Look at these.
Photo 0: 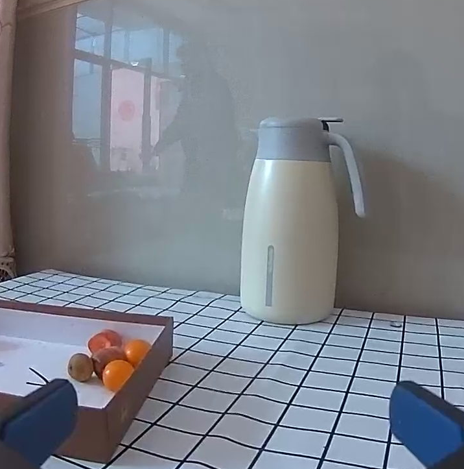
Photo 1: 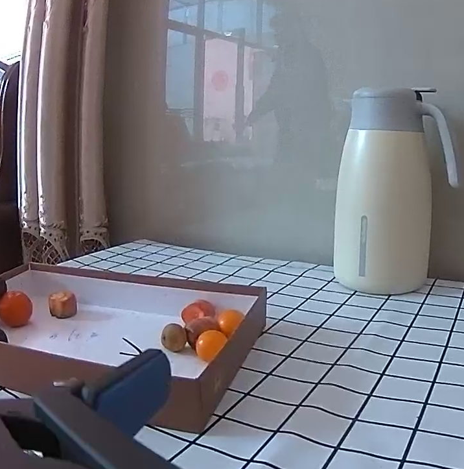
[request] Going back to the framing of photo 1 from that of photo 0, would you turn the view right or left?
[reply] left
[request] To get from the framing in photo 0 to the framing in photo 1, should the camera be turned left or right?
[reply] left
